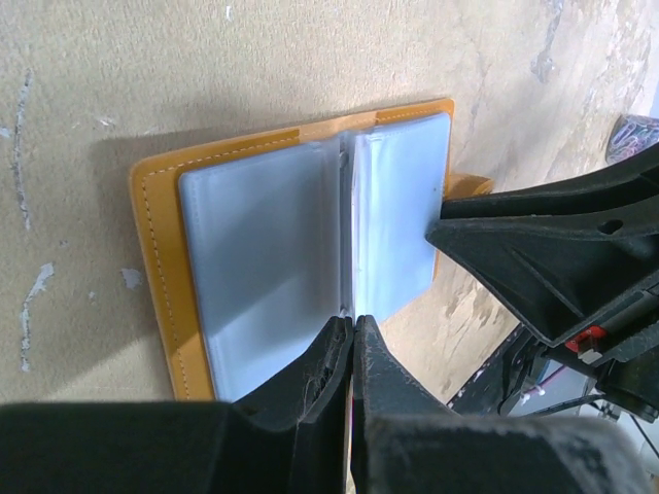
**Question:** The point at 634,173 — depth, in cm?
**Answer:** 17.9cm

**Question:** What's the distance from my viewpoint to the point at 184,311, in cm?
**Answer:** 14.3cm

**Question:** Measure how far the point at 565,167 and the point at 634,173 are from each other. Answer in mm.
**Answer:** 205mm

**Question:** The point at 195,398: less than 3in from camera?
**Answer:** no

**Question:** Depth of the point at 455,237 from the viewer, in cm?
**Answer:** 20.6cm

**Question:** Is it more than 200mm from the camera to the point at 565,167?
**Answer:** yes

